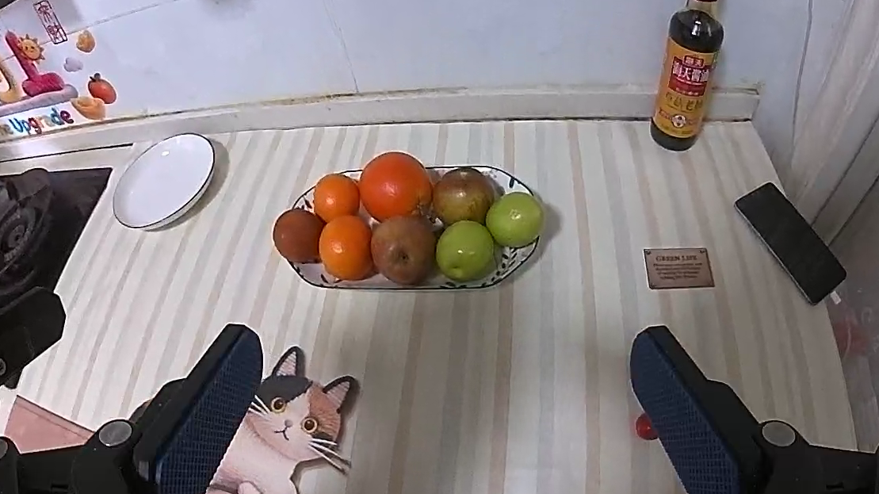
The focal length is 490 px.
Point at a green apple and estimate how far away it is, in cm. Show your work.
Location: (463, 255)
Opposite edges: (465, 221), (465, 281)
Size in pixels = 281 - 221 = 60 px
Real size ≈ 5.6 cm
Depth = focal length · real size / size in pixels = 490 · 5.6 / 60 = 45.7 cm
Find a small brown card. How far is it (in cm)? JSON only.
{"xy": [670, 269], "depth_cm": 47.0}
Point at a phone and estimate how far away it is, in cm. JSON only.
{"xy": [806, 258], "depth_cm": 43.8}
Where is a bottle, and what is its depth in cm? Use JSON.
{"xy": [696, 36], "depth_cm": 45.4}
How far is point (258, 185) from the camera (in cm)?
61.5
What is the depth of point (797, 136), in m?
0.514
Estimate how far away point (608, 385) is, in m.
0.403
